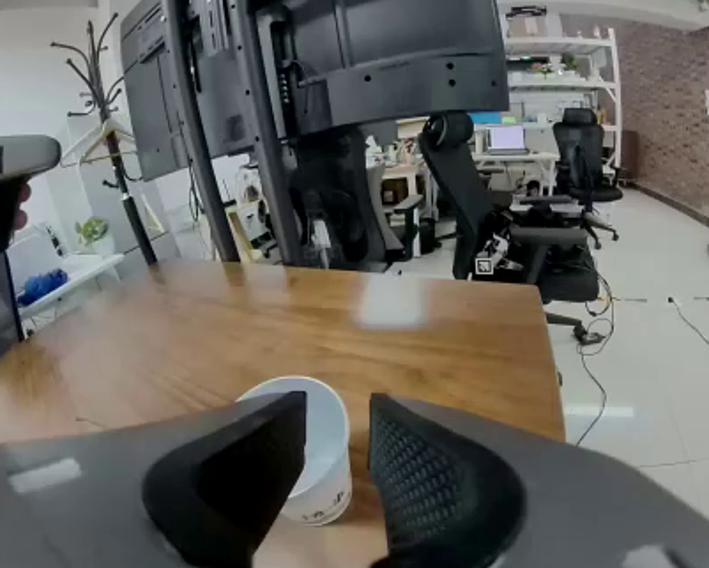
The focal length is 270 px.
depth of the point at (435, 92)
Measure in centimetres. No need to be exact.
39 centimetres
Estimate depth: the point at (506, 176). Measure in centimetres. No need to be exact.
250 centimetres
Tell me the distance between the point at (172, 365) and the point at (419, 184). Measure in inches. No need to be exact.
90 inches
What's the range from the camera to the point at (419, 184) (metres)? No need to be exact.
2.22 metres
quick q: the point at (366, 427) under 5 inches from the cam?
No
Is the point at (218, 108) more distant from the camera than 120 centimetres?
No
